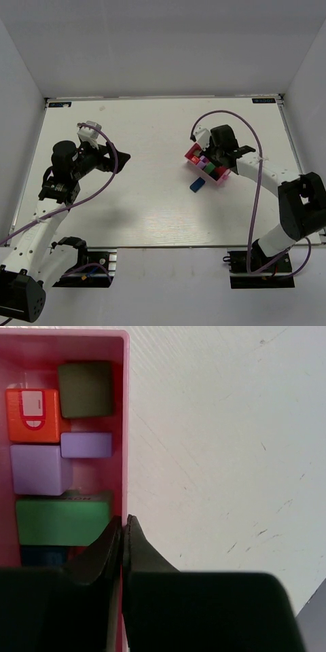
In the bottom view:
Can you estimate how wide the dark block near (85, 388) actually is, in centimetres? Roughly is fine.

3 centimetres.

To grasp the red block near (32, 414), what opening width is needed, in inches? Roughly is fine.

1 inch.

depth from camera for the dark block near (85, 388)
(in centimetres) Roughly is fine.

14 centimetres.

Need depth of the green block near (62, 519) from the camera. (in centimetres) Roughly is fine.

16 centimetres.

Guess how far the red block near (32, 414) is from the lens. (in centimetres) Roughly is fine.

15 centimetres.

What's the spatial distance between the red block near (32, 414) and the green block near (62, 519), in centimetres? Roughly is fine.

6 centimetres.

